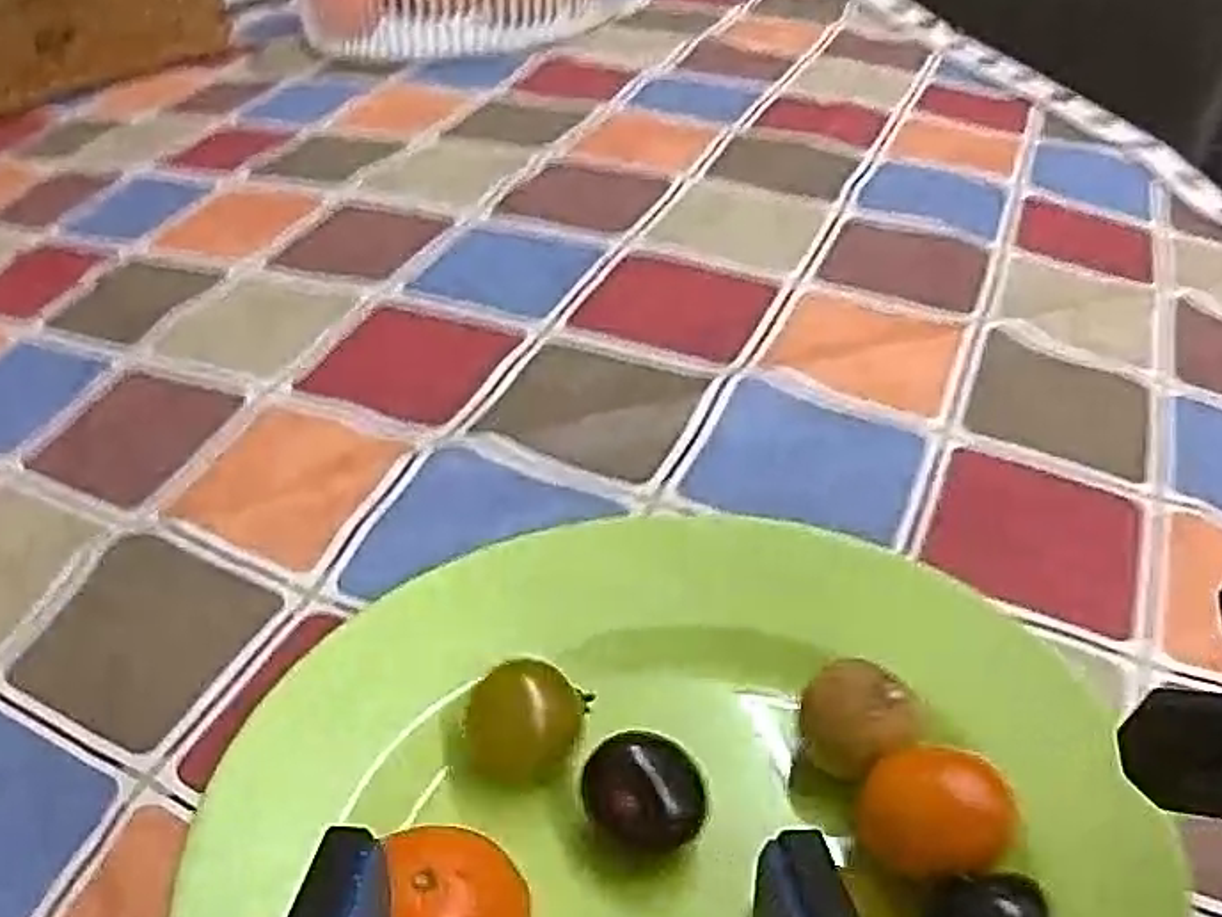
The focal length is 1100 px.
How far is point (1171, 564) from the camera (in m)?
0.304
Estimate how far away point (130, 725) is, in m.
0.281
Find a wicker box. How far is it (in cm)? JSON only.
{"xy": [135, 2], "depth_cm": 67.5}
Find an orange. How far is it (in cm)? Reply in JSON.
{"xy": [460, 916], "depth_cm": 20.1}
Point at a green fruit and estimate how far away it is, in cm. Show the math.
Position in the image: (519, 717)
Edges: (472, 769), (564, 677)
Apparent size = √((564 − 472)² + (769 − 677)²) = 130 px
True size ≈ 3.0 cm
Distance from the camera = focal length × true size ÷ apparent size = 1100 × 3.0 ÷ 130 = 25.4 cm
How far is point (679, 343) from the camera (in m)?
0.397
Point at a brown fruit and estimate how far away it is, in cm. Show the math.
Position in the image: (855, 708)
Edges: (803, 748), (902, 682)
Apparent size = √((902 − 803)² + (748 − 682)²) = 119 px
True size ≈ 2.7 cm
Distance from the camera = focal length × true size ÷ apparent size = 1100 × 2.7 ÷ 119 = 25.0 cm
